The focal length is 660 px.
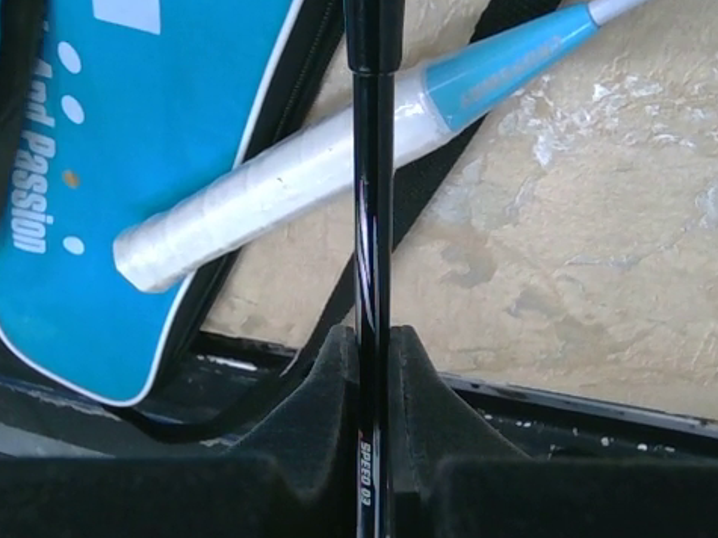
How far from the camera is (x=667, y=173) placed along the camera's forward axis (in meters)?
0.205

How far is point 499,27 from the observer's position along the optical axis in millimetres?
196

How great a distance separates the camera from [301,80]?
22.7 cm

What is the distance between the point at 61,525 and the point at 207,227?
8.79 inches

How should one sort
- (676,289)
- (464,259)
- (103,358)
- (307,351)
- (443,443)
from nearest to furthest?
(443,443) < (676,289) < (464,259) < (307,351) < (103,358)

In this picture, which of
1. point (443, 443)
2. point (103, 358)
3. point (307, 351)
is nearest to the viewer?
point (443, 443)

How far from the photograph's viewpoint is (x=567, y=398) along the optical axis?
276 millimetres

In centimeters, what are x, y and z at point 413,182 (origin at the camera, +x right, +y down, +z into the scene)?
(1.9, -3.1, 23.2)

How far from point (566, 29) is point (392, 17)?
3.46 inches

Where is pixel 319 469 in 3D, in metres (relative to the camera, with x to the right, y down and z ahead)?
(-0.004, 0.022, 0.072)

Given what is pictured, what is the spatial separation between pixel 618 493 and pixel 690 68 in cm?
18.7

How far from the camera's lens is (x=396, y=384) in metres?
0.105

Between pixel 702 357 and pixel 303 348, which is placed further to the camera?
pixel 303 348

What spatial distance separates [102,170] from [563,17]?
0.201 m

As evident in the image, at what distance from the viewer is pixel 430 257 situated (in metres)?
0.259

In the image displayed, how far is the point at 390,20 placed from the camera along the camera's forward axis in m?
0.101

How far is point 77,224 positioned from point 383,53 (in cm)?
24.9

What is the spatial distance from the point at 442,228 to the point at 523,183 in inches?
1.47

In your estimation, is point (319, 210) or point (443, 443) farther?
point (319, 210)

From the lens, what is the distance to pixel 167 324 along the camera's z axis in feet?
1.049

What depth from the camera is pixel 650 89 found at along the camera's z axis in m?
0.192

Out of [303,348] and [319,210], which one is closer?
[319,210]

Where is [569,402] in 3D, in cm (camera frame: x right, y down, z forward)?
(9.0, 5.7, 27.7)
